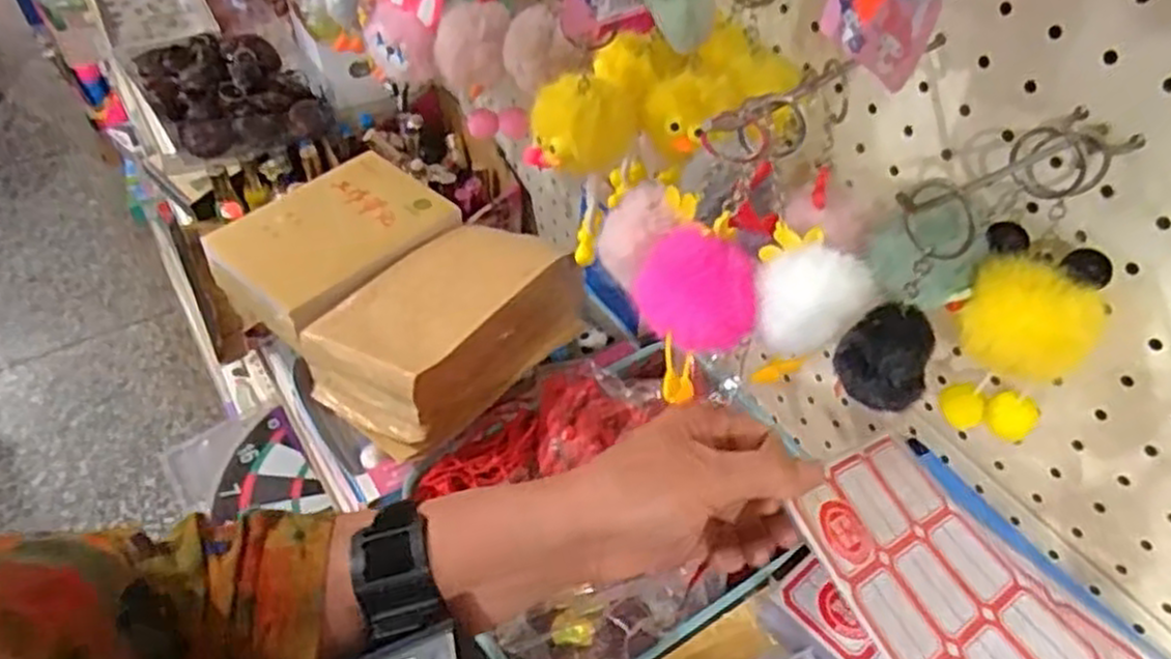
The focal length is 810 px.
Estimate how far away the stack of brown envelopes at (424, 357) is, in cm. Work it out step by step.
Endpoints: (335, 413), (561, 249)
Real size ~ 21.6 cm
Size in the image = sqrt((561 - 335)**2 + (413 - 249)**2) = 279 px
Depth = focal length * real size / size in the image = 810 * 21.6 / 279 = 62.7 cm
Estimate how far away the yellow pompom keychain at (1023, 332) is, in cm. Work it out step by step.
Endpoints: (1020, 226), (951, 426)
Real size ~ 9.9 cm
Size in the image = sqrt((1020 - 951)**2 + (426 - 226)**2) = 212 px
Depth = focal length * real size / size in the image = 810 * 9.9 / 212 = 37.8 cm
